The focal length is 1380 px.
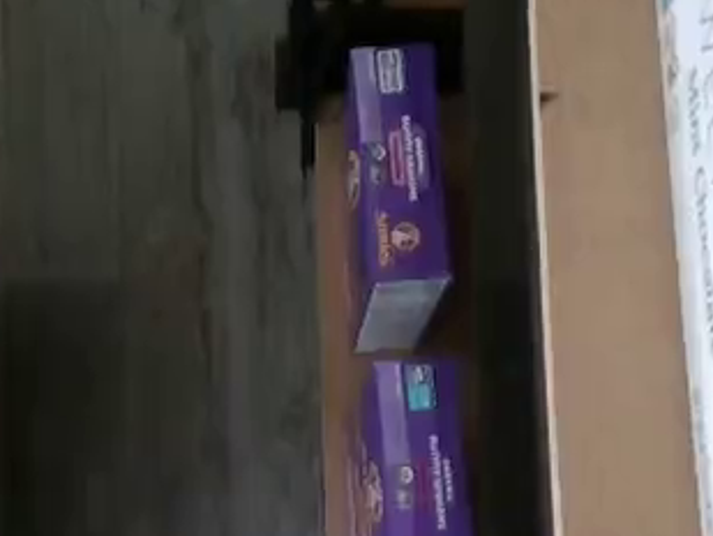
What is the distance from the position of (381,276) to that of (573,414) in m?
0.47

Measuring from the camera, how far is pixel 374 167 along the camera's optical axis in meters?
0.79

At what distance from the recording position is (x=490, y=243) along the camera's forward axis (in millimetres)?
358

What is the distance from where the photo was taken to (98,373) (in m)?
1.03

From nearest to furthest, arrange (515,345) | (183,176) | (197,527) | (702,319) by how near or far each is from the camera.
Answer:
(702,319) → (515,345) → (197,527) → (183,176)

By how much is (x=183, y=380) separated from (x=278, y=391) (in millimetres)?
72

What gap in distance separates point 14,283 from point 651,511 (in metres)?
0.81

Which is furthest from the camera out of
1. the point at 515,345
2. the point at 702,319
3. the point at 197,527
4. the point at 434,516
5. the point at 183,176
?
the point at 183,176

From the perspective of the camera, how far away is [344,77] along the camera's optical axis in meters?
1.00

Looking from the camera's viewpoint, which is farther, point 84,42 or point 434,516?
point 84,42

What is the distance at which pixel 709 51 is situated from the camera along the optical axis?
11.40 inches

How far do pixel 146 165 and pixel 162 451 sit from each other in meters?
0.23

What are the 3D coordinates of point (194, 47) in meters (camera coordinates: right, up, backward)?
(-0.128, 0.174, -1.109)

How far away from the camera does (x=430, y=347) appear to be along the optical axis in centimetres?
98.4

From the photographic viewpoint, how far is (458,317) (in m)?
0.99

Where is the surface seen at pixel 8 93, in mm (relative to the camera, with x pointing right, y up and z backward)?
(-272, 136, -1083)

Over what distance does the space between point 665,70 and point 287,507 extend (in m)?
0.73

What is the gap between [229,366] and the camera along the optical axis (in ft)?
3.40

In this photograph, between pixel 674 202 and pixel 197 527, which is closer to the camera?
pixel 674 202

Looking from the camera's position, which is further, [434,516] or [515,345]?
[434,516]

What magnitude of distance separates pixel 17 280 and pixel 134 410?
0.13 meters

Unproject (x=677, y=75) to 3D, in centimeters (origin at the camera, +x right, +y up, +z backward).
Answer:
(6.9, 4.1, -31.2)

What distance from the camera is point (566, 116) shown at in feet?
1.05
